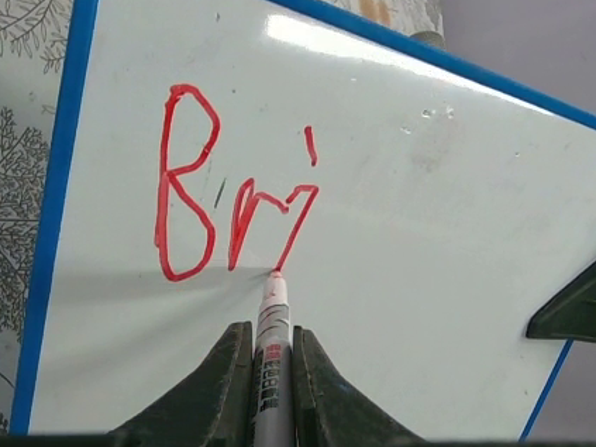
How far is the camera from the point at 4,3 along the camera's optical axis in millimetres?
218

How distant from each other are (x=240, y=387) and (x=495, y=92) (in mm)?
177

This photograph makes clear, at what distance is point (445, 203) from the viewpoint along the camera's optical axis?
0.236 metres

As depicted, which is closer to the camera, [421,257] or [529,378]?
[421,257]

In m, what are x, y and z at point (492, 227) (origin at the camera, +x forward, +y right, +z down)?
(0.257, 0.089, 0.002)

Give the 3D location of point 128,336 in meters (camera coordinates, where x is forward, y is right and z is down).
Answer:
(0.182, -0.057, 0.038)

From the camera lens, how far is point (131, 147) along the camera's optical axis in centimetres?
16.3

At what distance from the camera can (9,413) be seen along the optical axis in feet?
0.640

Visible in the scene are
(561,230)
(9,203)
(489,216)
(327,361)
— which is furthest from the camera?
(561,230)

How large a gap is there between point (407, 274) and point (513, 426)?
6.32 inches

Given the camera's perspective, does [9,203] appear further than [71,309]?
Yes

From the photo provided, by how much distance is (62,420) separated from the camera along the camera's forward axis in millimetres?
181

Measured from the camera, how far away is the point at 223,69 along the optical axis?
6.66 inches

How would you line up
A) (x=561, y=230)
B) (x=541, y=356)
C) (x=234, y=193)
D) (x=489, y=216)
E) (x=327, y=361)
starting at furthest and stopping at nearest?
(x=541, y=356) > (x=561, y=230) > (x=489, y=216) > (x=234, y=193) > (x=327, y=361)

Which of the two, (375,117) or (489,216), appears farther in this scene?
(489,216)

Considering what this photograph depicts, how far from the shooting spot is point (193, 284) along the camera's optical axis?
0.189 meters

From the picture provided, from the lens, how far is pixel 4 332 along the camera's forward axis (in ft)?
0.652

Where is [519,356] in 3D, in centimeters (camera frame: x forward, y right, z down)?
(30.6, 12.3, 7.4)

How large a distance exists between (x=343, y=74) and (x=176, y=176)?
2.60 inches

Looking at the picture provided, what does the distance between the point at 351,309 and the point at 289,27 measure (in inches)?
4.47

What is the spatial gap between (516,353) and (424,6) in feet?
1.631

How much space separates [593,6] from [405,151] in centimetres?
61.8

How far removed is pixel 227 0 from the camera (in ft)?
0.537
